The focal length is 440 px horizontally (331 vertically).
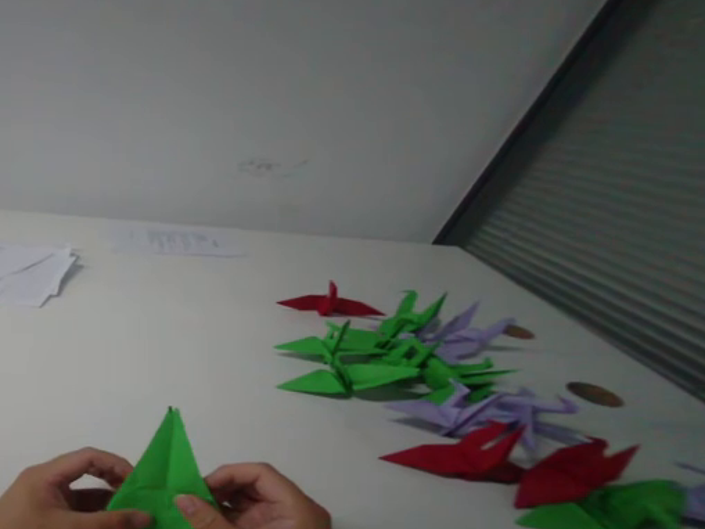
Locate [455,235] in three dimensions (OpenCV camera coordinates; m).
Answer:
(0.219, -0.078, 1.393)

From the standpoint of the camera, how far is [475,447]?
0.48 meters

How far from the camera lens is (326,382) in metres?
0.55

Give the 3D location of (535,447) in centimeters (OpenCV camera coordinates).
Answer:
(18.0, 25.1, 55.4)

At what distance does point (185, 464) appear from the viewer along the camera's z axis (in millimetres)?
250

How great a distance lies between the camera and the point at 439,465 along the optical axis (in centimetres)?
46.6

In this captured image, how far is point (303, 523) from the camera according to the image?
0.24 m

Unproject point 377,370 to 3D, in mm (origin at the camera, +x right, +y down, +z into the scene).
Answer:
(35, 162, 581)

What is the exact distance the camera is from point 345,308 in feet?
2.47

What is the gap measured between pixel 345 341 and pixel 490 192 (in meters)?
0.84

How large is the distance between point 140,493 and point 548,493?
1.258 ft

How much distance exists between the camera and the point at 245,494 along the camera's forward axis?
283 mm

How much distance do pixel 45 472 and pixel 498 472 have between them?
0.43 meters

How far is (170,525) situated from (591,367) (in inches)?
28.13

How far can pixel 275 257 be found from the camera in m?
0.95

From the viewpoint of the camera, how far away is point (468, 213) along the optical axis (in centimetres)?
138.2
